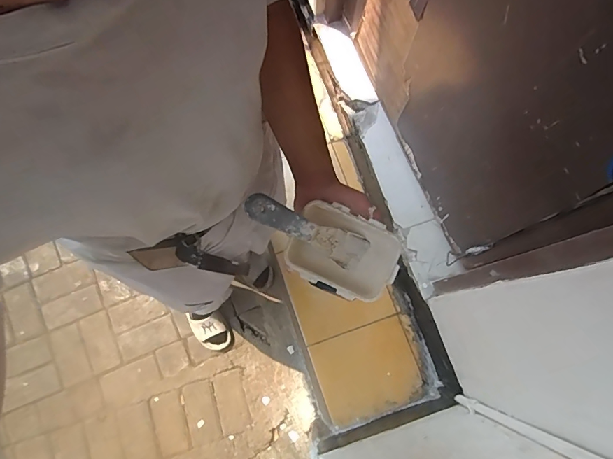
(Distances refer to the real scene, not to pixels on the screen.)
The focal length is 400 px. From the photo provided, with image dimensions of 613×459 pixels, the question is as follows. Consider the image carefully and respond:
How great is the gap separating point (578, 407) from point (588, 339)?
0.121m

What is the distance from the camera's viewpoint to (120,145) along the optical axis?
0.847ft

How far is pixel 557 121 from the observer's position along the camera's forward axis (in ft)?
1.937

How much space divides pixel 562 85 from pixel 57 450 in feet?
5.546

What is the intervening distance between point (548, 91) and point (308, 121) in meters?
0.366

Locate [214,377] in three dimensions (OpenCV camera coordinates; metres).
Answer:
(-0.321, 0.516, 1.383)

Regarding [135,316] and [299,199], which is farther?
[135,316]

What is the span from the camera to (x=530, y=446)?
27.34 inches

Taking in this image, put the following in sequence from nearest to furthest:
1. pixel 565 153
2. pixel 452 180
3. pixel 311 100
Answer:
pixel 311 100 → pixel 565 153 → pixel 452 180

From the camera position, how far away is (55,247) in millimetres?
1414

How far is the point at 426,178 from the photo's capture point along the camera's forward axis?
3.525ft

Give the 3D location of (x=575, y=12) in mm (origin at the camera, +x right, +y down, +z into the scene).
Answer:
(342, -276, 504)

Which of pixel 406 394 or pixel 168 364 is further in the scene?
pixel 168 364

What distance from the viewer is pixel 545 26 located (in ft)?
1.813

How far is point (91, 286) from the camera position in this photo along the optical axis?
1.423 meters

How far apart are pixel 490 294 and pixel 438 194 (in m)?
0.344

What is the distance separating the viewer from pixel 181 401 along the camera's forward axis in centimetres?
137.4

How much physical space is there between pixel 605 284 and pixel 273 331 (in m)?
1.108

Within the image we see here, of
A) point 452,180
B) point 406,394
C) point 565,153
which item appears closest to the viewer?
point 565,153

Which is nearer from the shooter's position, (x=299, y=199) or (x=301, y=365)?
(x=299, y=199)

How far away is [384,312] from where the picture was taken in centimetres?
120.7

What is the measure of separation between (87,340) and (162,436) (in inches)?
16.80

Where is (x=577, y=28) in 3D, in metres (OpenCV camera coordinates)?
(0.348, -0.258, 0.509)
